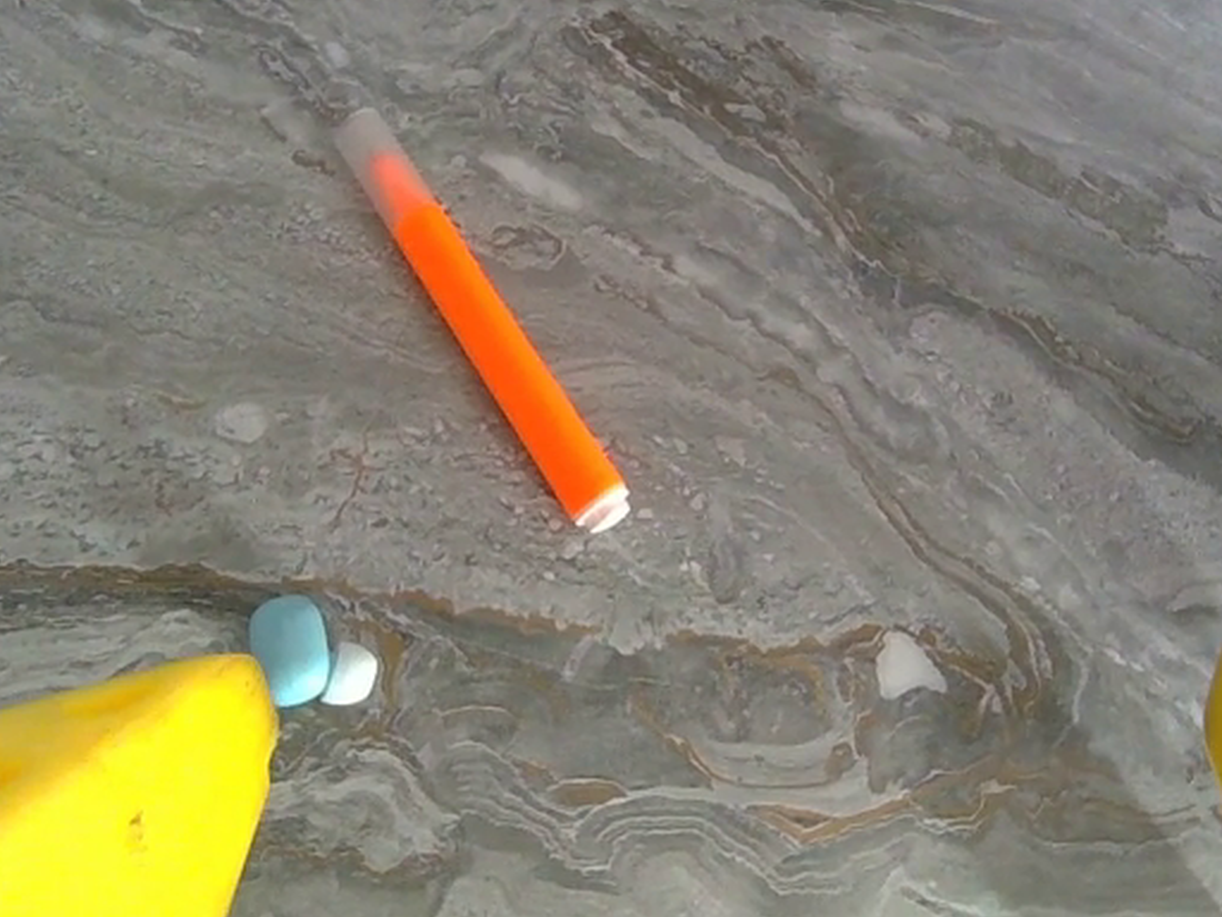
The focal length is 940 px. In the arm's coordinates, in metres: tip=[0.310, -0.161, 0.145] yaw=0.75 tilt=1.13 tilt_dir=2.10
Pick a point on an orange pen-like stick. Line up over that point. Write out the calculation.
Orange pen-like stick: pixel (569, 454)
Spot straight below the gripper: (465, 867)
Error right in the image ≈ 0.008 m
Error up in the image ≈ 0.089 m
Image right, in the arm's axes = (cos(yaw), sin(yaw)) = (cos(0.75), sin(0.75)) = (0.732, 0.682)
Image up, in the arm's axes = (-sin(yaw), cos(yaw)) = (-0.682, 0.732)
Move = error right × image right + error up × image up = 0.008 × (0.732, 0.682) + 0.089 × (-0.682, 0.732) = (-0.055, 0.071) m
Goal = tip + move = (0.310, -0.161) + (-0.055, 0.071) = (0.255, -0.090) m
Distance to move = √((-0.055)² + 0.071²) = 0.090 m
Lined up already (within 0.02 m)? 0.090 ≥ 0.02, so no
